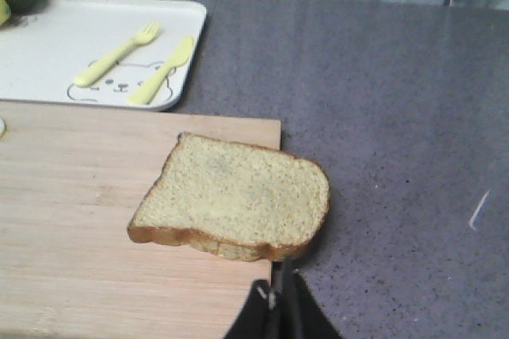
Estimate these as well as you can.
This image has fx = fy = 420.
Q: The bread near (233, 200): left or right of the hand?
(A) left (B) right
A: (A) left
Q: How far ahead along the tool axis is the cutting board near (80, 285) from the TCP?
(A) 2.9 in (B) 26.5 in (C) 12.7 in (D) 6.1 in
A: (D) 6.1 in
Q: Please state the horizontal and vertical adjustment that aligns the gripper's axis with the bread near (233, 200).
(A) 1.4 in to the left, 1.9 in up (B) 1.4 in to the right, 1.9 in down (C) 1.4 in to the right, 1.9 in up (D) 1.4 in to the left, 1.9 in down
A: (D) 1.4 in to the left, 1.9 in down
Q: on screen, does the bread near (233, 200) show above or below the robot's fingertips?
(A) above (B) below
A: (A) above
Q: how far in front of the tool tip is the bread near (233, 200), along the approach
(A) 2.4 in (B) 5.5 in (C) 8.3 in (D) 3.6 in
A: (C) 8.3 in
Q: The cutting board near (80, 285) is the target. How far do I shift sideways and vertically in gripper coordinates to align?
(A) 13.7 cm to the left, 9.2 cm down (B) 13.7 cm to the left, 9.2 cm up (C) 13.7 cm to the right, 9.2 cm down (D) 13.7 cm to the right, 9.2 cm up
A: (A) 13.7 cm to the left, 9.2 cm down
